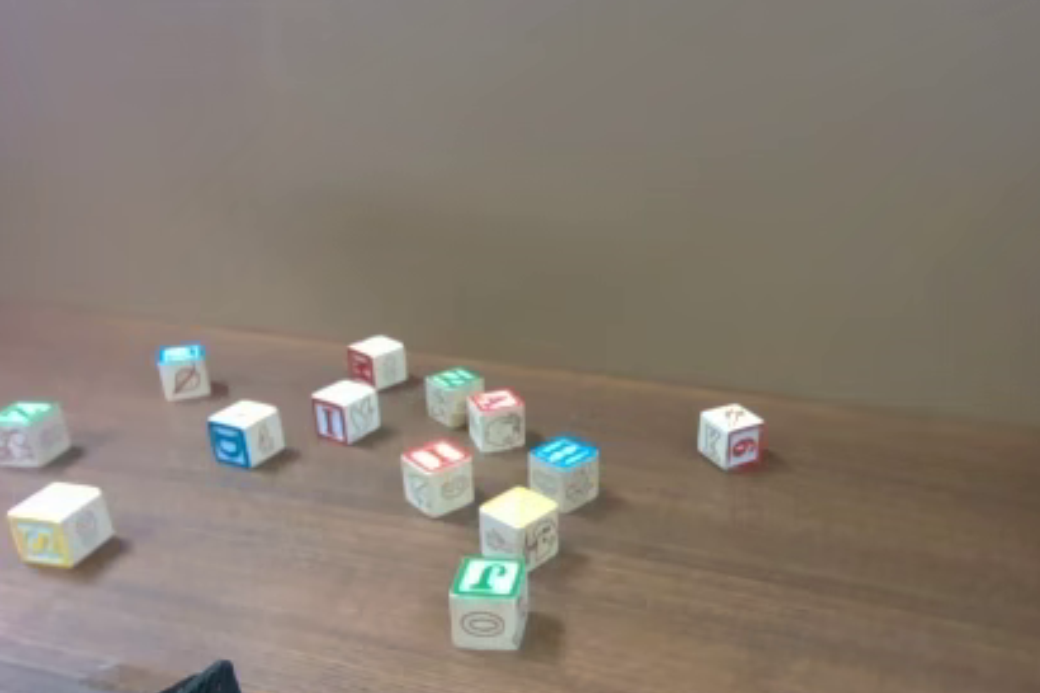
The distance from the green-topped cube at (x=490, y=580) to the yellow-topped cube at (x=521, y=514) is 0.058 m.
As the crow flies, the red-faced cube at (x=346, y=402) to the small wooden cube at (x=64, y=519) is 0.170 m.
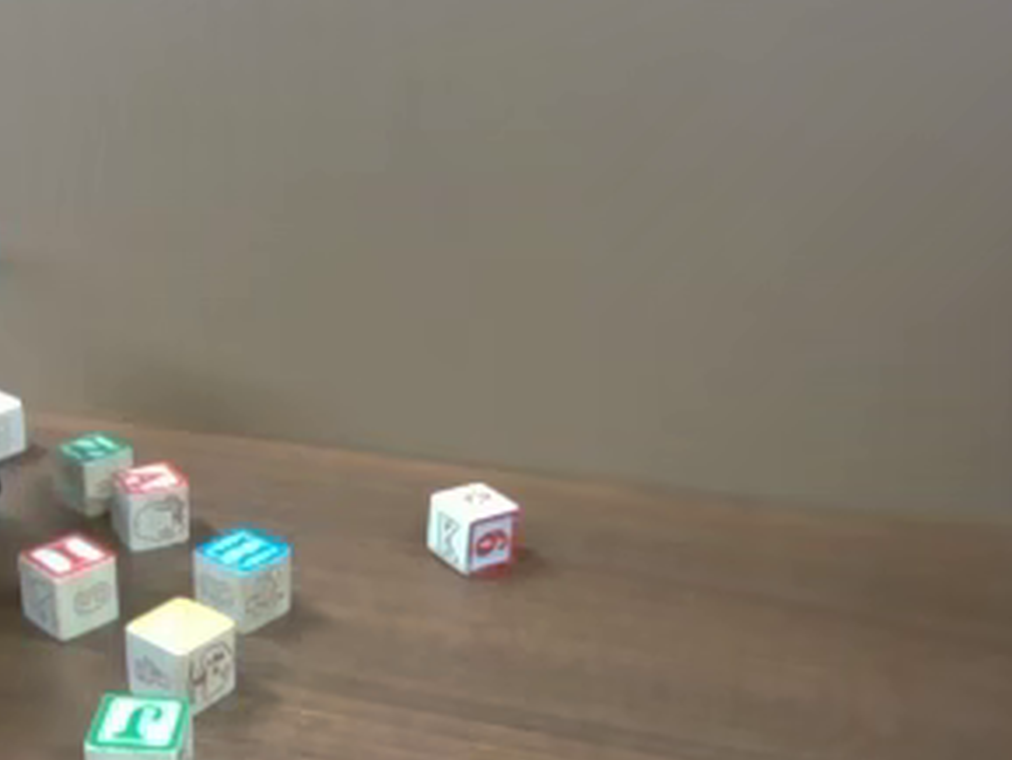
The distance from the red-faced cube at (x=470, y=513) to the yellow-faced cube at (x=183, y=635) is 0.160 m.
